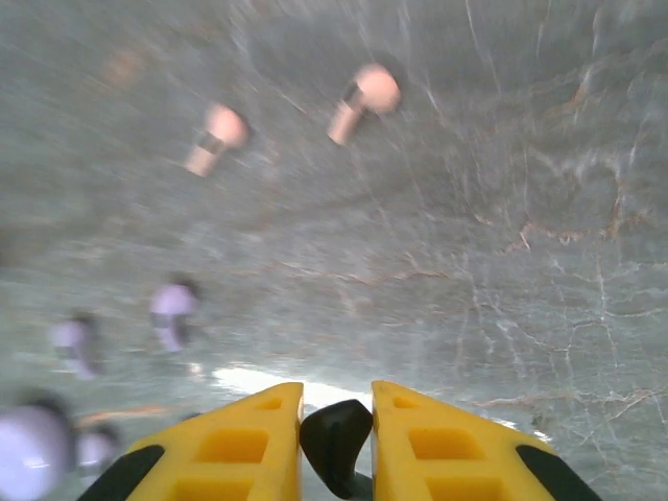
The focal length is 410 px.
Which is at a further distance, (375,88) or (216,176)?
(216,176)

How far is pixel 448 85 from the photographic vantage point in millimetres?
156

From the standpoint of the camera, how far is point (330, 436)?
0.09m

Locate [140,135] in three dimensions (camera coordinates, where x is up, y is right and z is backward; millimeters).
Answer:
(53, -93, -191)

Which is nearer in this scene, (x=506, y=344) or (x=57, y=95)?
(x=506, y=344)

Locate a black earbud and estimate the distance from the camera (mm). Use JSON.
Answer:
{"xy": [336, 448], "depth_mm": 87}

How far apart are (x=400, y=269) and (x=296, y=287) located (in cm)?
4.6

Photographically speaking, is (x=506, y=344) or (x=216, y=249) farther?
(x=216, y=249)

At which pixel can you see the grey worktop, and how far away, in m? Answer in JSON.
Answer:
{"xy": [522, 262], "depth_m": 0.158}

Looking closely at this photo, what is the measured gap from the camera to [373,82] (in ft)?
0.50

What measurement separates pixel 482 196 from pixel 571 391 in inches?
3.31

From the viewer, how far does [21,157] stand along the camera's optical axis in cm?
20.9

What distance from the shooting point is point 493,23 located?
0.493 feet

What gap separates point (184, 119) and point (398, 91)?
9.7 centimetres

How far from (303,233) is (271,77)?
0.221ft

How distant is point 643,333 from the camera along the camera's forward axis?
0.493ft

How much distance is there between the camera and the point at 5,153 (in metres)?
0.21

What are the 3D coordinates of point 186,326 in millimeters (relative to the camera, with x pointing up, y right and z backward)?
(-38, -73, -197)

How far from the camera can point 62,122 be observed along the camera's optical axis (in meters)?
0.20
